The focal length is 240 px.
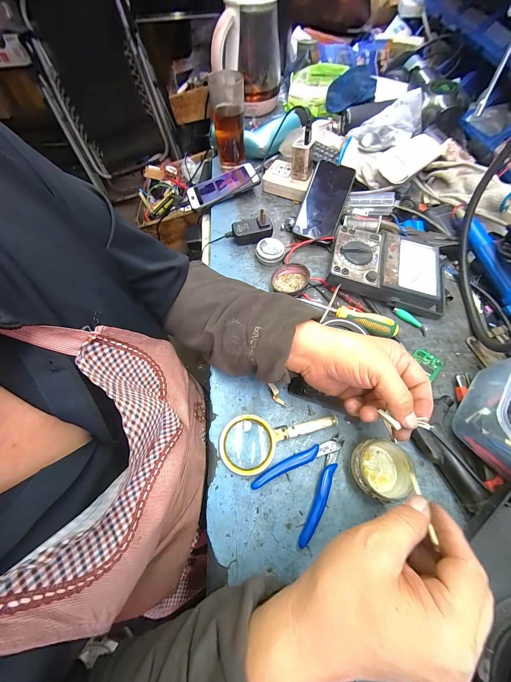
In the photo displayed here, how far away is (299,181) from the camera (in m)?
0.497

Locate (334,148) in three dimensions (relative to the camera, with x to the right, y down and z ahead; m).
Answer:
(0.164, -0.401, 0.509)

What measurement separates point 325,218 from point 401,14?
0.883m

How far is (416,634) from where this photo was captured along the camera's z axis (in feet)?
0.458

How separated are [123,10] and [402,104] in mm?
1568

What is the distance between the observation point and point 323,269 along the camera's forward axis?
44.4 centimetres

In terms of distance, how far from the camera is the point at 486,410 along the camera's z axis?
0.866 ft

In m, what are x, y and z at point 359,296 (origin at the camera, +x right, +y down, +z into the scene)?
(0.171, -0.072, 0.400)

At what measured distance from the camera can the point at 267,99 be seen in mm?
656

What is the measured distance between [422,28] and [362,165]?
0.714 metres

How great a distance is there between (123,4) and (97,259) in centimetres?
180.1

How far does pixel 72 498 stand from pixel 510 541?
15.95 inches

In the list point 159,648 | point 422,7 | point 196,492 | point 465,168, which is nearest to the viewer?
point 159,648

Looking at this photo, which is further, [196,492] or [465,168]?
[465,168]

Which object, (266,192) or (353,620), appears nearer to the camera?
(353,620)

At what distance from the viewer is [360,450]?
0.280m

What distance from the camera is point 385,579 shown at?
0.512 feet

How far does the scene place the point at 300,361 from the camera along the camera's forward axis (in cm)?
27.1

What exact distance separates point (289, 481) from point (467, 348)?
33.0 centimetres

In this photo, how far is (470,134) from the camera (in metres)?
0.599

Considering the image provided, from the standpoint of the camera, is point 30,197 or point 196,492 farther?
point 196,492

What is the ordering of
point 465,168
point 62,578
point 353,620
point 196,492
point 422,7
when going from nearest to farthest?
point 353,620 → point 62,578 → point 196,492 → point 465,168 → point 422,7

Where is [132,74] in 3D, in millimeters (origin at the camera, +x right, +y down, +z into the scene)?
(-666, -1447, 1325)
